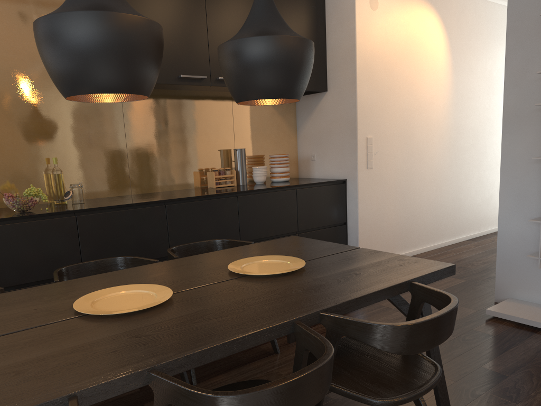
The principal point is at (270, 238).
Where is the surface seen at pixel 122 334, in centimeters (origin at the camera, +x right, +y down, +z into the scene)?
(-45, 29, 143)

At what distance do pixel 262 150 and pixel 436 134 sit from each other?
1925 mm

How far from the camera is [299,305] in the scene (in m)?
1.61

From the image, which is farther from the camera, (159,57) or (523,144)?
(523,144)

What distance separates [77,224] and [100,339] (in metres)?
1.84

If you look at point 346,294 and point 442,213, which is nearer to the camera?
point 346,294

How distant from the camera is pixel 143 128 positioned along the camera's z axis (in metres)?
3.95

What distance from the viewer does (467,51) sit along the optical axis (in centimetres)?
526

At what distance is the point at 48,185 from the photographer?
11.6 ft

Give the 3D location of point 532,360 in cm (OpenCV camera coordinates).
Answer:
(144, 67, 257)

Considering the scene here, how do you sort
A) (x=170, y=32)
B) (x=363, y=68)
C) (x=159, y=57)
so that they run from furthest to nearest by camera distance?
(x=363, y=68)
(x=170, y=32)
(x=159, y=57)

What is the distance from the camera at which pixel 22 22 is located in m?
3.32

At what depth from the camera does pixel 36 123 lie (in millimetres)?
3446

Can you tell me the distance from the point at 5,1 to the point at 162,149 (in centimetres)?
151

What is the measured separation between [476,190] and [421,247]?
1.24 m

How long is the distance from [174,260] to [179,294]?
0.60m

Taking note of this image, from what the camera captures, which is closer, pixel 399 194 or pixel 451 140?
pixel 399 194

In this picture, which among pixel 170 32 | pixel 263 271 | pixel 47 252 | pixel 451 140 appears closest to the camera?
pixel 263 271

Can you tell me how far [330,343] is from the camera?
131 cm

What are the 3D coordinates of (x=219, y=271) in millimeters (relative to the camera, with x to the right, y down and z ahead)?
(-231, 151, 2121)

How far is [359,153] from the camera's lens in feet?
14.3

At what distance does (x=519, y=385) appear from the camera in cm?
232

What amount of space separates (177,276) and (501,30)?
5.49 m
